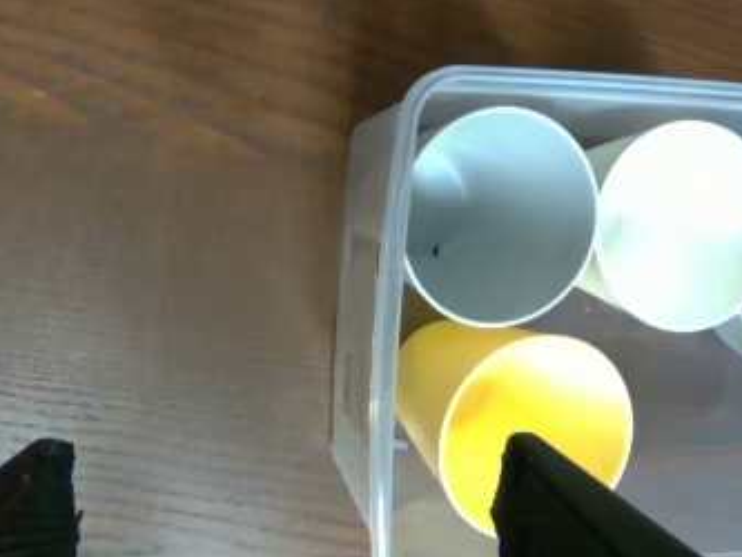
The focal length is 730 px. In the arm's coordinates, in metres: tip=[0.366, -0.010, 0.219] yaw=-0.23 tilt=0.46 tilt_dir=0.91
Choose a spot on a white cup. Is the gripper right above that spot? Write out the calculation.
White cup: at (689, 201)
Going straight down, the gripper lands at: (162, 272)
Error right in the picture ≈ 0.198 m
Error up in the picture ≈ 0.035 m
Picture right, in the arm's axes = (cos(yaw), sin(yaw)) = (cos(-0.23), sin(-0.23)) = (0.974, -0.228)
Picture up, in the arm's axes = (-sin(yaw), cos(yaw)) = (0.228, 0.974)
Move = error right · picture right + error up · picture up = 0.198 · (0.974, -0.228) + 0.035 · (0.228, 0.974) = (0.201, -0.011) m
New position = tip + move = (0.366, -0.010) + (0.201, -0.011) = (0.567, -0.021) m
Distance to move = √(0.201² + (-0.011)²) = 0.201 m
Lined up (within 0.02 m)? 0.201 ≥ 0.02, so no
